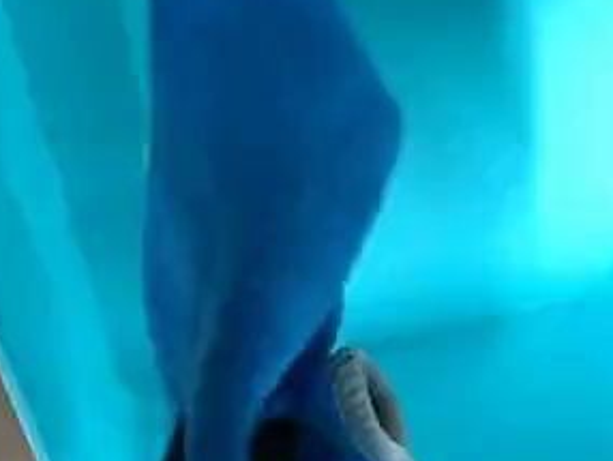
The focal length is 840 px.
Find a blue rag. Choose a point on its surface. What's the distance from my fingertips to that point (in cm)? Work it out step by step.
Where the fingertips would meet: pixel (236, 459), depth ≈ 15.6 cm
Blue rag: pixel (273, 144), depth ≈ 13.6 cm
Forward = object depth − fingertip depth = 13.6 − 15.6 = -2.0 cm
Right of the fingertips ≈ 0.7 cm
Down from the fingertips ≈ -5.8 cm
Total distance = √(forward² + right² + down²) = √((-2.0)² + 0.7² + (-5.8)²) = 6.2 cm
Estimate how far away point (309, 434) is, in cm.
14.5
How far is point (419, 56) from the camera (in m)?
0.293
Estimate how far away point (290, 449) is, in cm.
13.7
